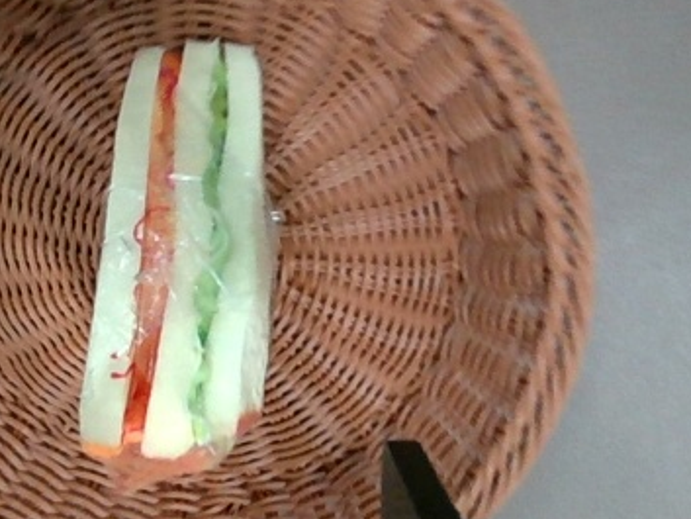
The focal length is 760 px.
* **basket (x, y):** column 421, row 114
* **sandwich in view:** yes
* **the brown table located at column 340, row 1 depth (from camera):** can't see any brown table
